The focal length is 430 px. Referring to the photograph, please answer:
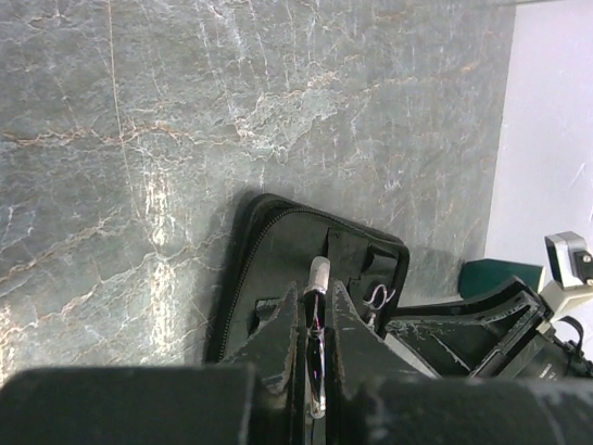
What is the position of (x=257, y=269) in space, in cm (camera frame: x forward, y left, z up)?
(22.8, 2.0, -2.5)

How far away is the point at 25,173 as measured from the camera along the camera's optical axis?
0.461 feet

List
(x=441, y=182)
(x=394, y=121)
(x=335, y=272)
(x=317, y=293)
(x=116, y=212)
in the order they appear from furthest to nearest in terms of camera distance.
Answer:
(x=441, y=182) > (x=394, y=121) > (x=335, y=272) > (x=116, y=212) > (x=317, y=293)

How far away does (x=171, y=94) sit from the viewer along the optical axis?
7.11 inches

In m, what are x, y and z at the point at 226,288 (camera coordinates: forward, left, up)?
(0.218, 0.035, -0.034)

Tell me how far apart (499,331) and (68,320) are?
0.990 ft

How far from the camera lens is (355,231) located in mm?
302

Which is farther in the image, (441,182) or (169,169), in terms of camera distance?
(441,182)

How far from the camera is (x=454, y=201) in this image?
0.556 meters

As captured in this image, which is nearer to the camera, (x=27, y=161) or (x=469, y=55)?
(x=27, y=161)

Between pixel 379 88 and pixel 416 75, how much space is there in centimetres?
8.0

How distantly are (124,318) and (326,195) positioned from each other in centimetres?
15.7

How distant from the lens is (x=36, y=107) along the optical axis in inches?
5.55

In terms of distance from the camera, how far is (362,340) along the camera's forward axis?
0.090 metres

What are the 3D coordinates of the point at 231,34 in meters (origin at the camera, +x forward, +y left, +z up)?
(0.203, 0.030, 0.088)

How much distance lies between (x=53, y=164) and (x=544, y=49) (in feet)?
2.728

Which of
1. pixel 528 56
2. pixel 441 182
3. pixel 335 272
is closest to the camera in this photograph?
pixel 335 272

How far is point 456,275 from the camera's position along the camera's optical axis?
2.052 ft

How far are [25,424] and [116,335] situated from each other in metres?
0.155

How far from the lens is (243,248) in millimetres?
217

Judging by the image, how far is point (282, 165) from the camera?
24.8 centimetres

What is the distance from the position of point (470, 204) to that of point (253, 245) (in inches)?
20.02

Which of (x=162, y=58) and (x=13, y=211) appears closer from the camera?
(x=13, y=211)
